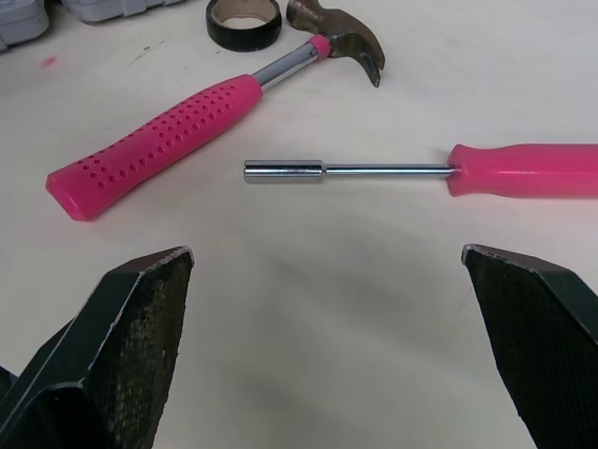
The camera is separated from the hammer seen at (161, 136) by 0.169 metres.
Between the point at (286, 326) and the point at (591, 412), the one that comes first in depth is the point at (591, 412).
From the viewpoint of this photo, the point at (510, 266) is 0.081 metres away.
